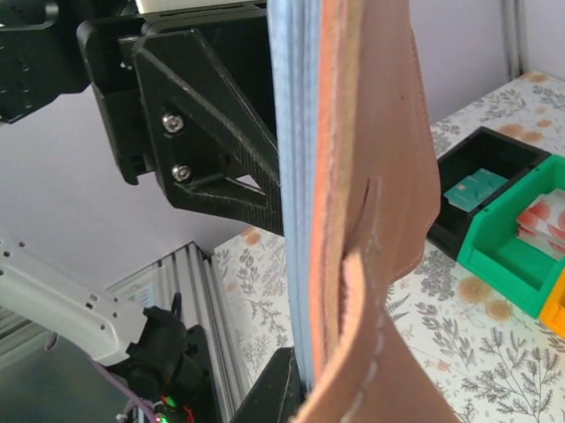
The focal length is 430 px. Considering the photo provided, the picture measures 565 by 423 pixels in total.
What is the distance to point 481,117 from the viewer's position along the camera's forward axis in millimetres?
750

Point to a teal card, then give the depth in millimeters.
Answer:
(469,187), 617 millimeters

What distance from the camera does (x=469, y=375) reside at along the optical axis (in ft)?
1.484

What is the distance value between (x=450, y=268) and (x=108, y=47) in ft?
1.682

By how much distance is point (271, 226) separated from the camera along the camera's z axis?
5.64 inches

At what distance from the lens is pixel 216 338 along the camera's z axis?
0.652 meters

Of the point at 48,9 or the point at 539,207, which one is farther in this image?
the point at 539,207

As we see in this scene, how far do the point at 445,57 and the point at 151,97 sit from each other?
75.8cm

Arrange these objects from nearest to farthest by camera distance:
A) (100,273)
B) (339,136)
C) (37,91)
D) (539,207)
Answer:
(339,136) → (37,91) → (539,207) → (100,273)

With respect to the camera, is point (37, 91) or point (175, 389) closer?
point (37, 91)

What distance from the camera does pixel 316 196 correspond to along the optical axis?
2.89 inches

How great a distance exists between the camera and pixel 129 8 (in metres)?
0.220

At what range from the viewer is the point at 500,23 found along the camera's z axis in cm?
76.4

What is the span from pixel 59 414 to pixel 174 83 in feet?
0.319

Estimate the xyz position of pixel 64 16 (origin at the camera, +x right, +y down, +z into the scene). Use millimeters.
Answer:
(-108, -98, 225)

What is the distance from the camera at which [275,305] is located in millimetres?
649

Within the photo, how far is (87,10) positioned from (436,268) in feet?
1.620

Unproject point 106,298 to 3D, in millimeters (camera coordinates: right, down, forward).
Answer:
(-192, 95, 488)
